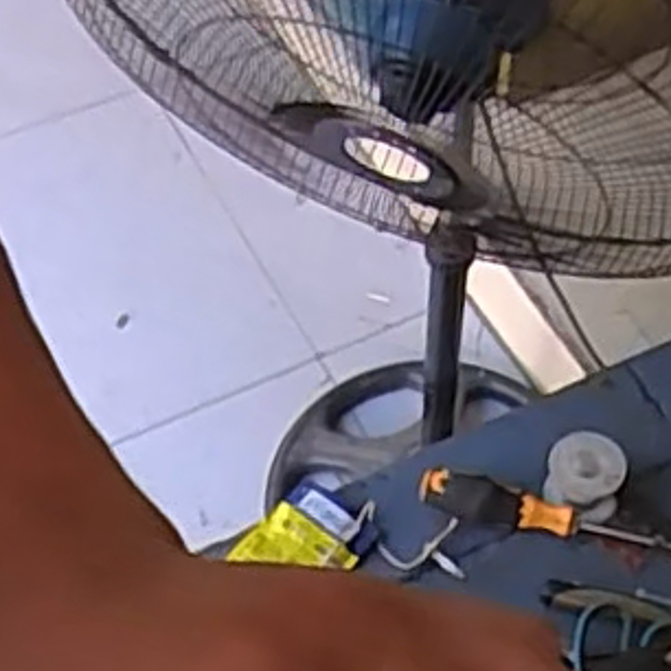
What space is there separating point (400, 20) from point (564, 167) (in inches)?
8.74

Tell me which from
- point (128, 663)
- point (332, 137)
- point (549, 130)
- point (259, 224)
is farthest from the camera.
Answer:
point (259, 224)

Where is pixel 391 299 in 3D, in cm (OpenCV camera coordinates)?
(8.0, -5.0, 175.0)

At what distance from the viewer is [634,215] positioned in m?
0.946

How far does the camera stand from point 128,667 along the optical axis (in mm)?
238

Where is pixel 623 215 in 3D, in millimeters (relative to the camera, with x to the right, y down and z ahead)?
(224, -93, 952)

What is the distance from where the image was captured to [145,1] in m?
0.900

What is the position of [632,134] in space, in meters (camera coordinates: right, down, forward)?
(0.212, -0.143, 0.879)

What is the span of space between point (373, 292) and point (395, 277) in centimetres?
4.6

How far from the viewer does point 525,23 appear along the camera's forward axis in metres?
0.804

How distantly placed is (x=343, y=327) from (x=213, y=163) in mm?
326

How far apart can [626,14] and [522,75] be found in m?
0.124

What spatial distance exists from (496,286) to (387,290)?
192 mm

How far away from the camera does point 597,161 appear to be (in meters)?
0.930

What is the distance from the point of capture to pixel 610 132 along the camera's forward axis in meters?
0.900

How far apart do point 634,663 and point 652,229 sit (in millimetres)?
365

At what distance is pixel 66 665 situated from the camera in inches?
9.93

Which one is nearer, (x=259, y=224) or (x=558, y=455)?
(x=558, y=455)

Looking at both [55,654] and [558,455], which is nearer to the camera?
[55,654]

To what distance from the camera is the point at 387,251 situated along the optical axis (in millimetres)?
1762

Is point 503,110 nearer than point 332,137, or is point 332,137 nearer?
point 332,137

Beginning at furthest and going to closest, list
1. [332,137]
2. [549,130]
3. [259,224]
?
1. [259,224]
2. [549,130]
3. [332,137]

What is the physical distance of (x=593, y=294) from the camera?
60.74 inches
